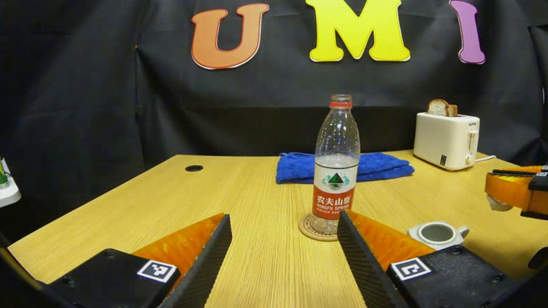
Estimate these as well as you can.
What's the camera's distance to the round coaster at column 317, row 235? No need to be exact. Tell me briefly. Approximately 300 millimeters.
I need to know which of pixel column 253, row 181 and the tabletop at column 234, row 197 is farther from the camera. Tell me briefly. Pixel column 253, row 181 is more distant.
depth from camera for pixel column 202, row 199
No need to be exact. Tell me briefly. The depth is 430 millimeters.
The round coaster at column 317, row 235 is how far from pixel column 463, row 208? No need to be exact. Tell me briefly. Somewhere around 282 millimeters.
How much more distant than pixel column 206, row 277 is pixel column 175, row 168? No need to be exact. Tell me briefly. Close to 520 millimeters.
